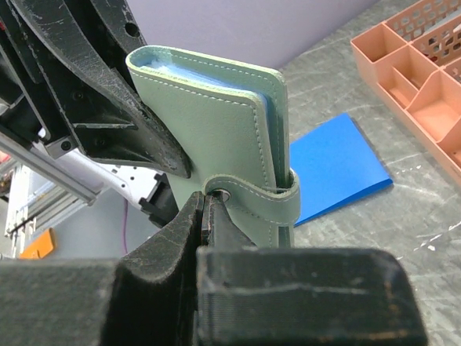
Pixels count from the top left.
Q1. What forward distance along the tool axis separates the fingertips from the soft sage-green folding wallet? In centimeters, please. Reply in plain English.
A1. 1.4 centimeters.

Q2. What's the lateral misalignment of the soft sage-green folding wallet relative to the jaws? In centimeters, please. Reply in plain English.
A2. 0.7 centimeters to the right, roughly.

